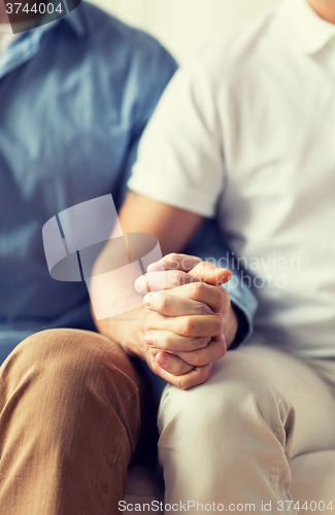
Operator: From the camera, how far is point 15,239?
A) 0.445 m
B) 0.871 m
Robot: B)
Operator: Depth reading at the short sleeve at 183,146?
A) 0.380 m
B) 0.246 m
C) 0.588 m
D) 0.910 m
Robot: D)
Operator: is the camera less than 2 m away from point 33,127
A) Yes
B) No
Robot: A)
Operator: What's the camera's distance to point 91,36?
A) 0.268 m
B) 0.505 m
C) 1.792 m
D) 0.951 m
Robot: D)
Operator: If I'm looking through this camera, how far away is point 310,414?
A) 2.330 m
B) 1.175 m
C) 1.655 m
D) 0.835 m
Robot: D)
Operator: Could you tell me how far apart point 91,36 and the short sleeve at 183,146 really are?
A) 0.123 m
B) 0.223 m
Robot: B)
